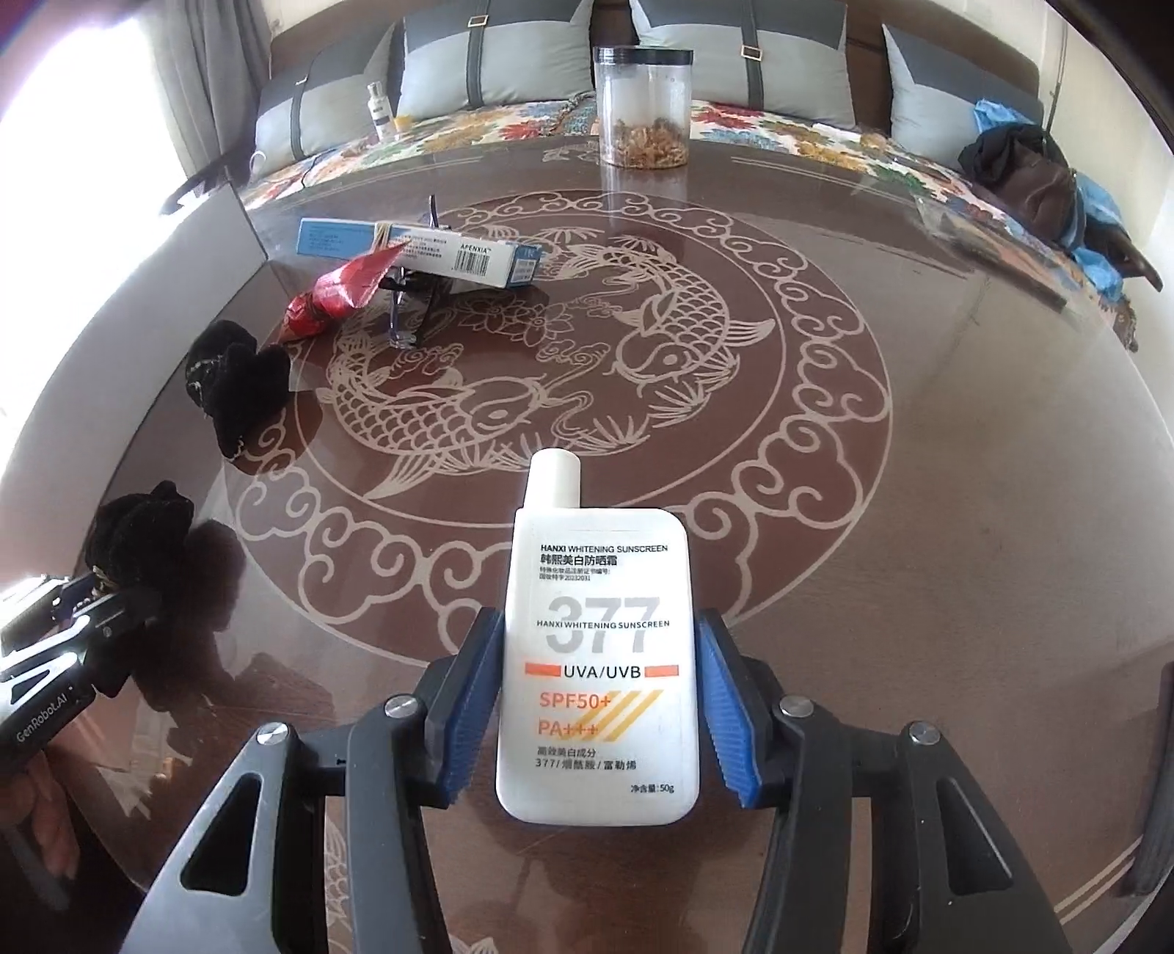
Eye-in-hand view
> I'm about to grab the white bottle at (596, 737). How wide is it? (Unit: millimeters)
About 45 mm, judging by the image.
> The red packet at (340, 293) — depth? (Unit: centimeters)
It's 16.8 cm away.
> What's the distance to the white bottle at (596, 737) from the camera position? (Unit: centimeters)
Approximately 9.3 cm.
